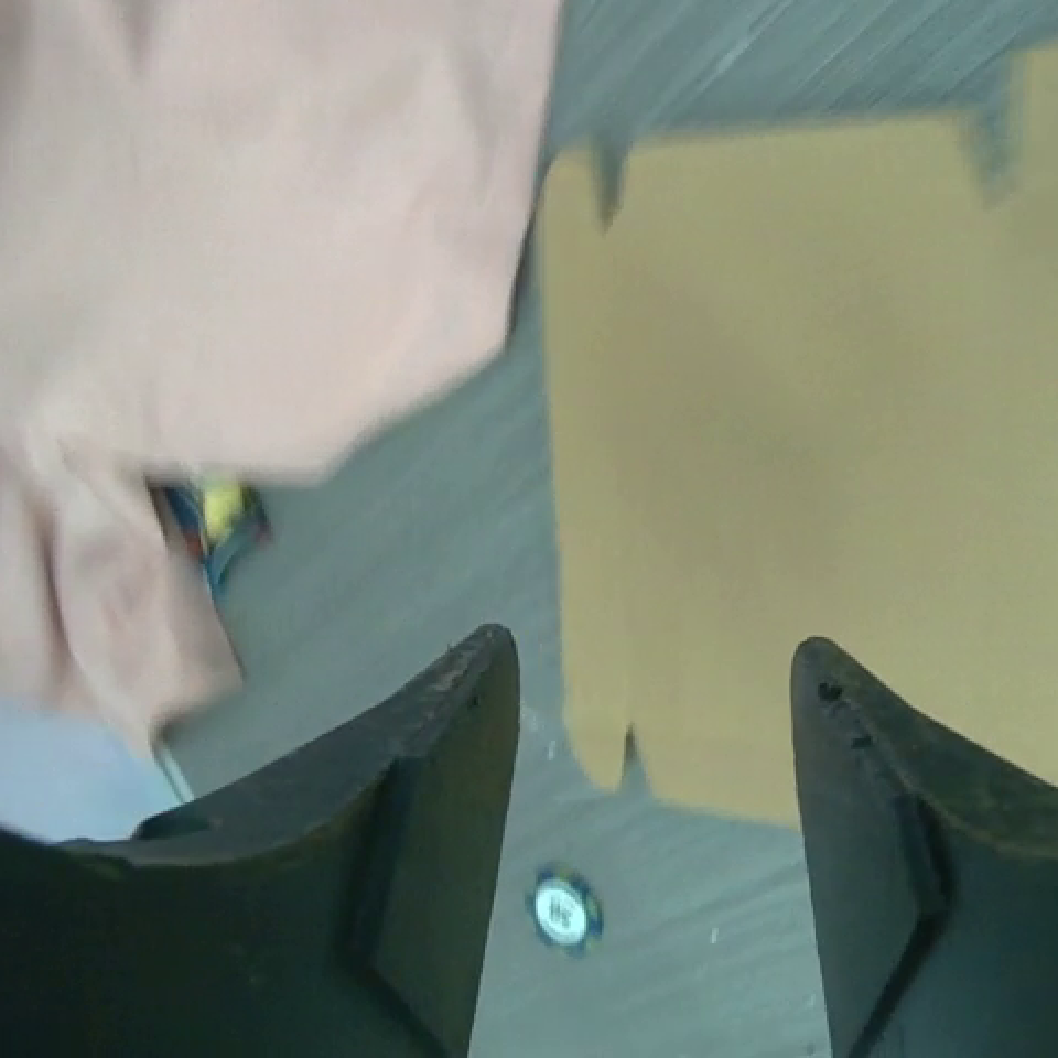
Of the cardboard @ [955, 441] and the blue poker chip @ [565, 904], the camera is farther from the blue poker chip.
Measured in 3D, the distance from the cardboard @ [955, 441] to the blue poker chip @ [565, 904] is 0.264 metres.
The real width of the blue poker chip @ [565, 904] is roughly 0.035 metres.
